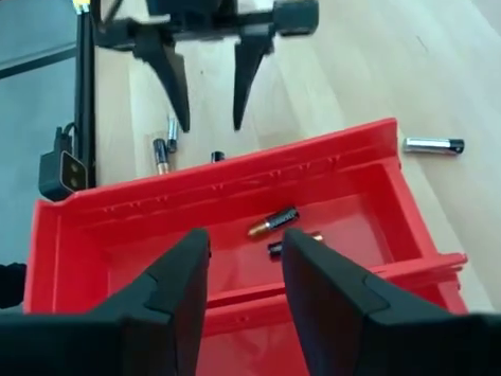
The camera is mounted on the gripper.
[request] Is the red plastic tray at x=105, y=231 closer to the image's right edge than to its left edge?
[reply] no
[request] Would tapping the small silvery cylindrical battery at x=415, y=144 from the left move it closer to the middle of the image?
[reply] no
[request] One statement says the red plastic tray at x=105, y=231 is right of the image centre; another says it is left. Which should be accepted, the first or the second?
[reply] the second
